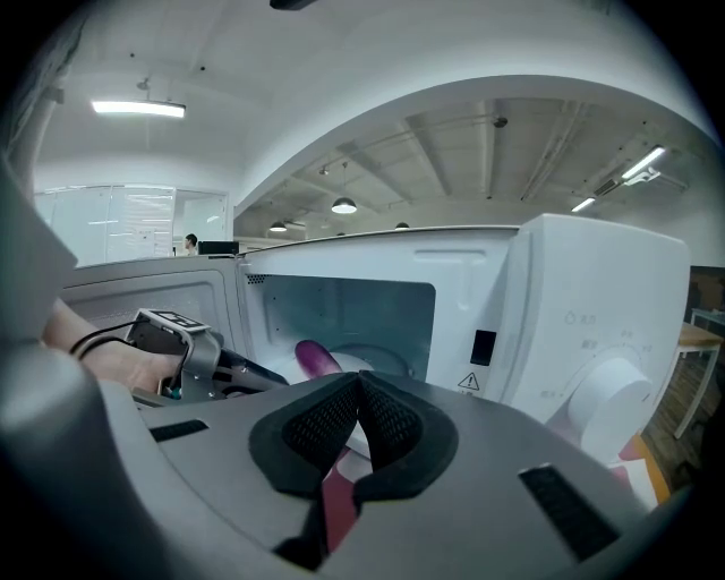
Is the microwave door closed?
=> No, the microwave door is open.
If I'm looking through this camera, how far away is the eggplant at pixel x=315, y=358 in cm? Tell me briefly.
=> Roughly 24.4 cm.
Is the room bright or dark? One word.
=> Bright
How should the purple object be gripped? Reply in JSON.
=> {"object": "purple object", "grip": "around the middle", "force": "gentle", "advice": "lift slowly and avoid hitting the surrounding walls"}
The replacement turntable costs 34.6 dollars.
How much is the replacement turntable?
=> The replacement turntable costs 34.6 dollars.
